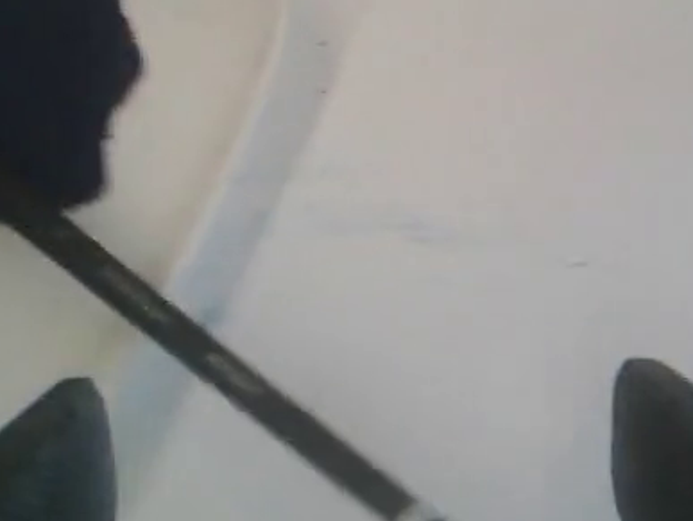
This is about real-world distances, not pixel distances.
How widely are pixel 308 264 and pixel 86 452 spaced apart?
0.17 meters

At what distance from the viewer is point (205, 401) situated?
0.26 meters

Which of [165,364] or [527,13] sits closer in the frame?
[165,364]

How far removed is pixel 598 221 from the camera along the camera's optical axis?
0.30 meters

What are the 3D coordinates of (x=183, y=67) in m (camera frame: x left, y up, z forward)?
(0.056, 0.067, 0.301)

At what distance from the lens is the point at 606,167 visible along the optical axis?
0.32 metres

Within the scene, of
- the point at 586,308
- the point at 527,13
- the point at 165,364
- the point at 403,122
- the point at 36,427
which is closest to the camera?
the point at 36,427

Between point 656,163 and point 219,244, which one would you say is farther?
point 656,163

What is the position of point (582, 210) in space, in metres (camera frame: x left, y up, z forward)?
(-0.082, 0.018, 0.307)

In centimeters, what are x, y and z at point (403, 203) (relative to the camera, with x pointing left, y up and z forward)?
(-1.9, 2.0, 29.9)

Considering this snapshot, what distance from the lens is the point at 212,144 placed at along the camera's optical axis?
0.937 feet

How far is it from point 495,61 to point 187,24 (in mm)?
117

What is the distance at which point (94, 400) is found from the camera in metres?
0.12

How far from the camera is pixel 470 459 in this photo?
0.26 metres

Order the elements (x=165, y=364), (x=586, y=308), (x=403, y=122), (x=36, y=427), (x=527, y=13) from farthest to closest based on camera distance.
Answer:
(x=527, y=13), (x=403, y=122), (x=586, y=308), (x=165, y=364), (x=36, y=427)

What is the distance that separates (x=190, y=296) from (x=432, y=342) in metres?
0.08

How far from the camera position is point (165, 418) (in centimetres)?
25.7

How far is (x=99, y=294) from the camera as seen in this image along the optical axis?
244 millimetres

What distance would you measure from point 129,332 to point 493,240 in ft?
0.40

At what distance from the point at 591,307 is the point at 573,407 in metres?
0.04

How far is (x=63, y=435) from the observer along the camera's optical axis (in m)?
0.10

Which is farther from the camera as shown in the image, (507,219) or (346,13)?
(346,13)

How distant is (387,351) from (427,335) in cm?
1.4
